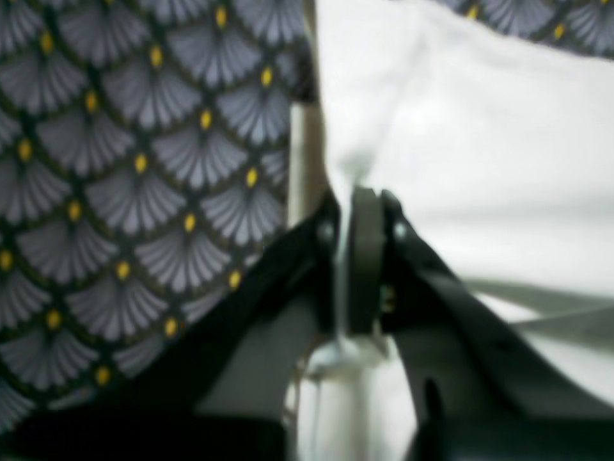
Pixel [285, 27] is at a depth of 130 mm.
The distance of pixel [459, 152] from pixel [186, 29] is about 111 mm.
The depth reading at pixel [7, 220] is 133 mm.
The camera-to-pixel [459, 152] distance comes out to 132 mm.
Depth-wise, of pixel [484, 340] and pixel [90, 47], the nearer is pixel [484, 340].
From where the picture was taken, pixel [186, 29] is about 131 mm away.
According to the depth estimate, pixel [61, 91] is 132 mm from the camera.
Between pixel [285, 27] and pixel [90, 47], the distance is 68 mm.
